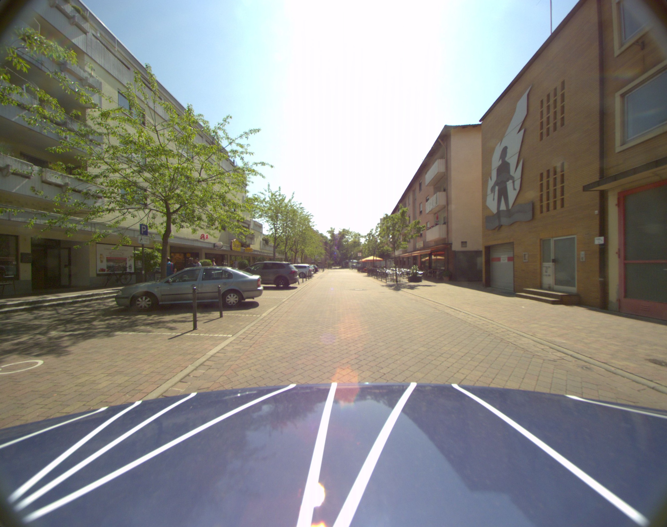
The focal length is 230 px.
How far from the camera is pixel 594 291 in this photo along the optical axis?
292 inches

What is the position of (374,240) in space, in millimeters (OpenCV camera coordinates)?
(5494, -3465, 32161)

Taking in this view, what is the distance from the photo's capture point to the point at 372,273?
90.1 feet

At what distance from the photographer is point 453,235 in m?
19.0

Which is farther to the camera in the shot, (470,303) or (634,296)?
(470,303)

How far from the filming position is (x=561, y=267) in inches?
343

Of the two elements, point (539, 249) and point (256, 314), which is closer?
point (256, 314)

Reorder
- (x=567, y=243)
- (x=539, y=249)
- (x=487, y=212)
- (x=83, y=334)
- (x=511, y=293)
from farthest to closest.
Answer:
(x=487, y=212) → (x=511, y=293) → (x=539, y=249) → (x=567, y=243) → (x=83, y=334)

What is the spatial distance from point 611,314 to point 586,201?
3591 mm

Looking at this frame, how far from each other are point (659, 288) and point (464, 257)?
13272 mm

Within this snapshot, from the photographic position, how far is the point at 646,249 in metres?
6.03

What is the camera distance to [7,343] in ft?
16.0

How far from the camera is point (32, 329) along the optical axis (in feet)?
19.1

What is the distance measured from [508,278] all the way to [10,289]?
2208 cm

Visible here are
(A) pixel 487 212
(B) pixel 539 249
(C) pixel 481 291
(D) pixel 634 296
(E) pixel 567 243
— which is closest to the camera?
(D) pixel 634 296

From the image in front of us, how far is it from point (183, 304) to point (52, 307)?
15.8 ft

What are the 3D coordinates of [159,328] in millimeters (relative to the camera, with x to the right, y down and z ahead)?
(-4520, 1606, 6044)

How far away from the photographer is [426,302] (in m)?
10.00

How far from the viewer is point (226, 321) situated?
685cm

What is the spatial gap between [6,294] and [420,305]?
16.3 metres

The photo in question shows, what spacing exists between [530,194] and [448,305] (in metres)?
6.32

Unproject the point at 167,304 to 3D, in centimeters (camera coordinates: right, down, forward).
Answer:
(-529, 123, 742)

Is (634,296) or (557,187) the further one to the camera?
(557,187)
